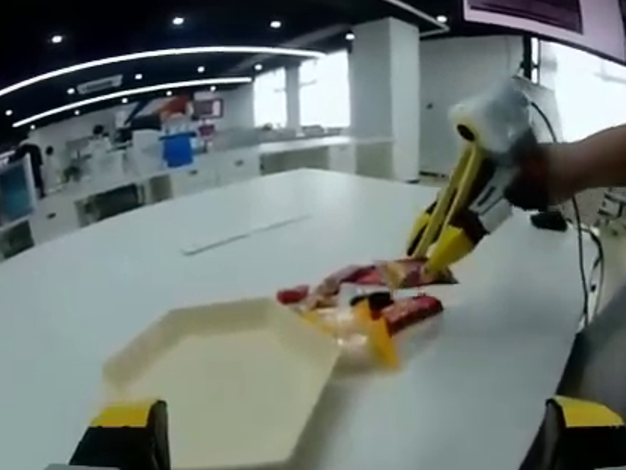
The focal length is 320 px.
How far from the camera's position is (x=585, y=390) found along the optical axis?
0.594 feet

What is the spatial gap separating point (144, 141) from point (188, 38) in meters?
3.292

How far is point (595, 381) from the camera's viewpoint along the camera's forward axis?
179 millimetres

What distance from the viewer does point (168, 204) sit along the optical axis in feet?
3.359

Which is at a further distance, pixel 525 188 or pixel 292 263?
pixel 292 263

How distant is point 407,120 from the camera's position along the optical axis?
170.13 inches

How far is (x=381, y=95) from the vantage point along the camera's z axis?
4.180 m

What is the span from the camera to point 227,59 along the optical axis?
5.617 metres

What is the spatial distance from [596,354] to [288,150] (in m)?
3.060

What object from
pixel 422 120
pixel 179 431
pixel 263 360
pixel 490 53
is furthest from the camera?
pixel 422 120

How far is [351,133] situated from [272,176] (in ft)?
12.448

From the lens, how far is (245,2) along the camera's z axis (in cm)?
340.2

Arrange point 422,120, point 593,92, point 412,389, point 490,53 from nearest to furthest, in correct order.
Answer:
point 412,389 → point 593,92 → point 490,53 → point 422,120

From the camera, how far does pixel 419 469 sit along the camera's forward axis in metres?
0.163

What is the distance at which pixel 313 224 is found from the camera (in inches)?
26.69

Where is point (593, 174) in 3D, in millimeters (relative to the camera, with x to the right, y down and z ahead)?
(285, -73, 233)

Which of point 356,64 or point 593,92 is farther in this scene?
point 356,64

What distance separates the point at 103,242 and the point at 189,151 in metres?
1.912

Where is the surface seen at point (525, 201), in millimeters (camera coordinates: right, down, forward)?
(211, -39, 270)

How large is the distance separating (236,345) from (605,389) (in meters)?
0.355

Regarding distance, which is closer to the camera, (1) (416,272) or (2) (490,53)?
(1) (416,272)

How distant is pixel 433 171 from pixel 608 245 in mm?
3202

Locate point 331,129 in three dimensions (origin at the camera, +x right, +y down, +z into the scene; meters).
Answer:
(0.273, -1.730, 5.034)
